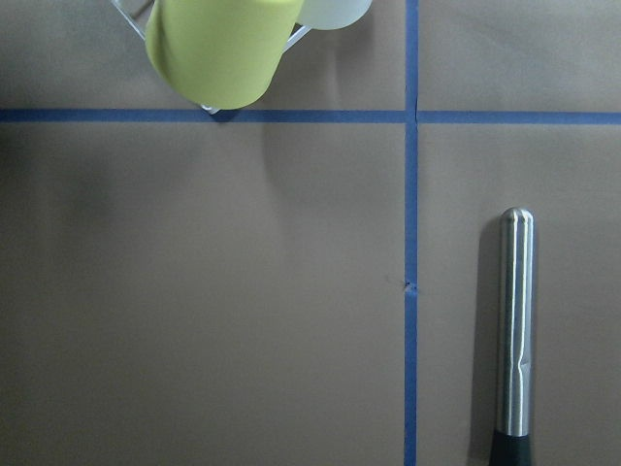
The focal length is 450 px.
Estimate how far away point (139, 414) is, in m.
0.353
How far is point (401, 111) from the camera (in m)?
0.352
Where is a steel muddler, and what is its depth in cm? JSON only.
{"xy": [513, 329], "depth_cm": 34.8}
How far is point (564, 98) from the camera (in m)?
0.357
